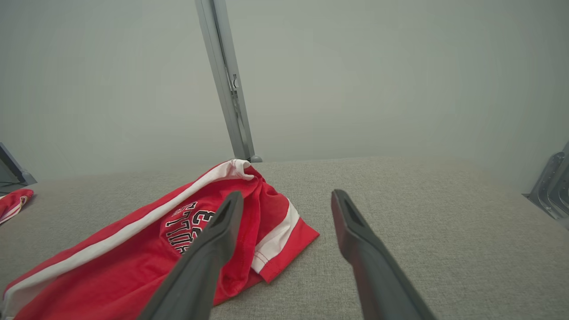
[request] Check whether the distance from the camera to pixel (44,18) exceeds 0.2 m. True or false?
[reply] true
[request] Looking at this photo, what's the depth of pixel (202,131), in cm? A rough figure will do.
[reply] 74 cm
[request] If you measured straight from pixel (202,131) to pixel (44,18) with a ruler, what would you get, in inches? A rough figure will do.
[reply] 21 in
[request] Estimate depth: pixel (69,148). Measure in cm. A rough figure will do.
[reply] 82 cm
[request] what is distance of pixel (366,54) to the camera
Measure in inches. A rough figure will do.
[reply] 22 in
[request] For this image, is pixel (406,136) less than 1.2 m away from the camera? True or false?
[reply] true
